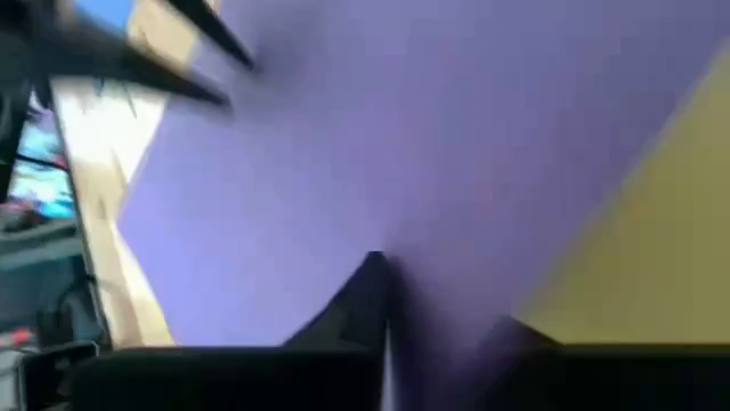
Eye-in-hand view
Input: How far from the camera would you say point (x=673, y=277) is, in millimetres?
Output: 76 millimetres
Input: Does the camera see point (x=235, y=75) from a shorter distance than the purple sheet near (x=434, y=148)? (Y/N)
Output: N
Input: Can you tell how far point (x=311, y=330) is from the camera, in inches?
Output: 2.4 inches
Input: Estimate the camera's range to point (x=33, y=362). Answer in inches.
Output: 9.7 inches
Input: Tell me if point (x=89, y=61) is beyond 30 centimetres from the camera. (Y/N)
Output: N
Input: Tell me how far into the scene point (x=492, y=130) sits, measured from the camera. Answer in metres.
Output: 0.099 metres
